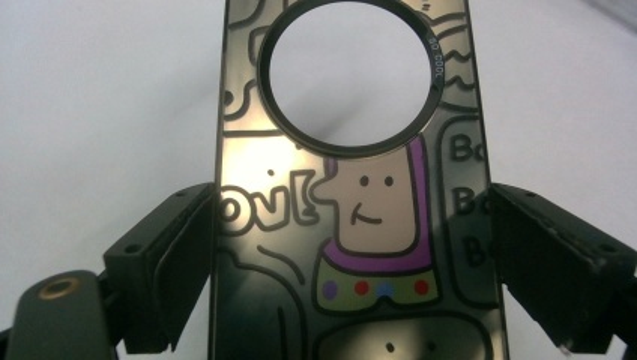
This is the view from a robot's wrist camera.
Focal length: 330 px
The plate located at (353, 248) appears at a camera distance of 3.2 inches.
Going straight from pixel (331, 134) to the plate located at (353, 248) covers 3.6 inches.
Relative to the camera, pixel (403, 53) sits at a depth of 7.6 inches.
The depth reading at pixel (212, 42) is 7.2 inches.
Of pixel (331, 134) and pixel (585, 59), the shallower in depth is pixel (331, 134).
